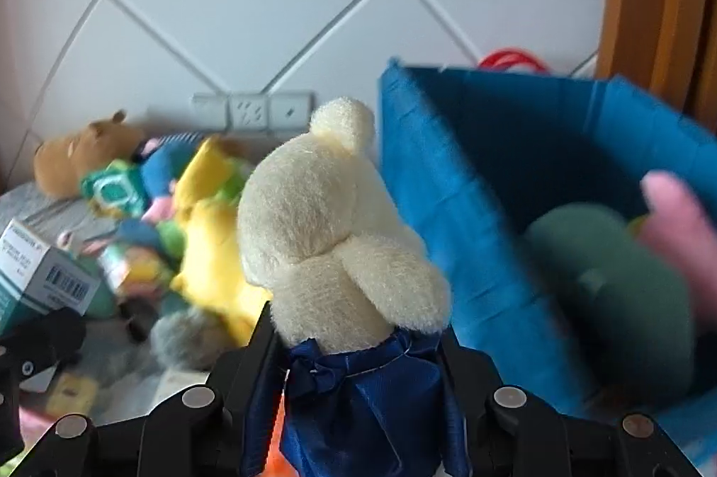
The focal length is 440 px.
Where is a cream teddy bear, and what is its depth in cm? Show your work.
Pixel: (361, 302)
Edges: (283, 340), (450, 305)
Size in pixels = sqrt((450 - 283)^2 + (340 - 305)^2) = 171 px
Physical size: about 3.8 cm
Distance from the camera = focal length * physical size / size in pixels = 440 * 3.8 / 171 = 9.8 cm
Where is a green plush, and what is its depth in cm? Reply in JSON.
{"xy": [625, 302], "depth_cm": 32.1}
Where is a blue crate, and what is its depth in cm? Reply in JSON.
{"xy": [483, 152], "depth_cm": 67.5}
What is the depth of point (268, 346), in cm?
9.1
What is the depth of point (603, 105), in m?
0.64
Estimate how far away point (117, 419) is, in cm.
41.9
